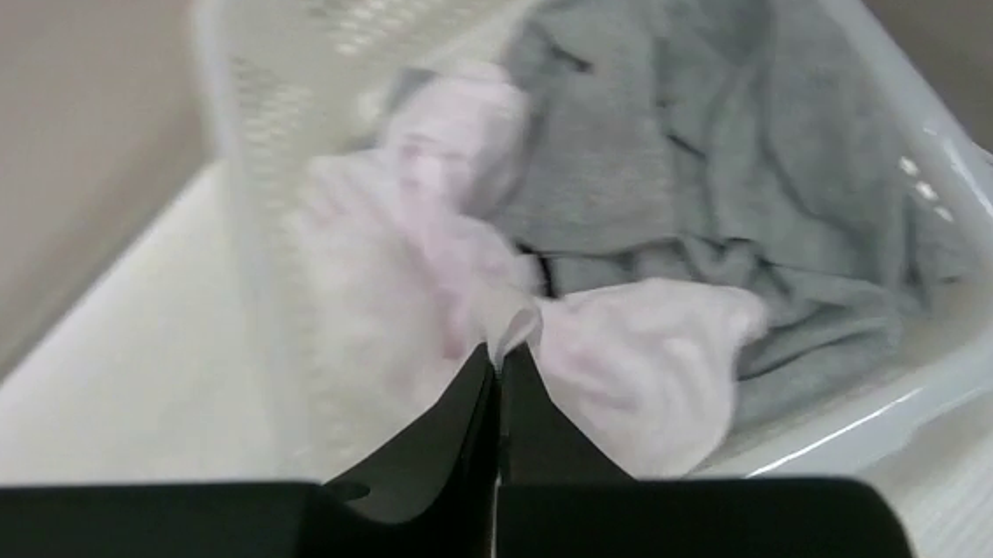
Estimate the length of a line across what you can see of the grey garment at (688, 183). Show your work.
True size ≈ 14.4 cm
Endpoints: (551, 270), (867, 70)
Apparent size = √((867 - 551)² + (270 - 70)²) = 374 px
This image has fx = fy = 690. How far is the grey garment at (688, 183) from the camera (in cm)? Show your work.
Depth = focal length · true size / apparent size = 690 · 14.4 / 374 = 26.6 cm
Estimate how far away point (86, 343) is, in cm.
46.0
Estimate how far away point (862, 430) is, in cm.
20.4
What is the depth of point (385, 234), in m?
0.302
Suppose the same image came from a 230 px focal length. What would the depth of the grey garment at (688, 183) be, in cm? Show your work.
Depth = focal length · true size / apparent size = 230 · 14.4 / 374 = 8.9 cm
